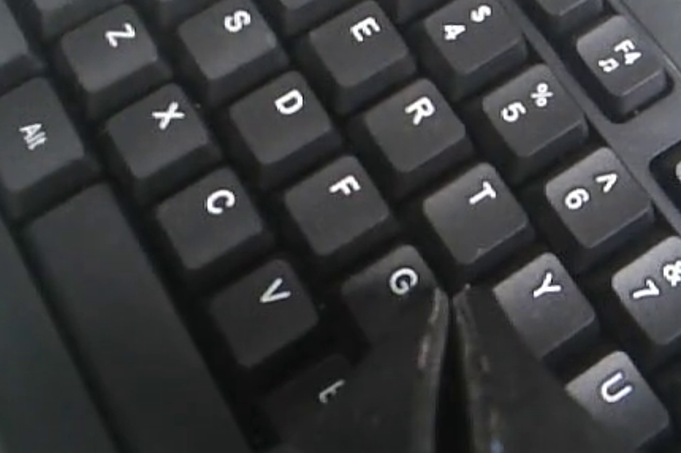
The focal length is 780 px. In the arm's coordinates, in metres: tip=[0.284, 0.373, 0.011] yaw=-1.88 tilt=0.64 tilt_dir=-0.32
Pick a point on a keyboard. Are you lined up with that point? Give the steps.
Keyboard: pixel (572, 163)
Spot straight below the gripper: (448, 386)
Error right in the image ≈ 0.021 m
Error up in the image ≈ 0.037 m
Image right, in the arm's axes = (cos(yaw), sin(yaw)) = (cos(-1.88), sin(-1.88)) = (-0.304, -0.953)
Image up, in the arm's axes = (-sin(yaw), cos(yaw)) = (0.953, -0.304)
Move = error right × image right + error up × image up = 0.021 × (-0.304, -0.953) + 0.037 × (0.953, -0.304) = (0.029, -0.031) m
Target = tip + move = (0.284, 0.373) + (0.029, -0.031) = (0.313, 0.342) m
Distance to move = √(0.029² + (-0.031)²) = 0.042 m
Lined up (within 0.02 m)? 0.042 ≥ 0.02, so no
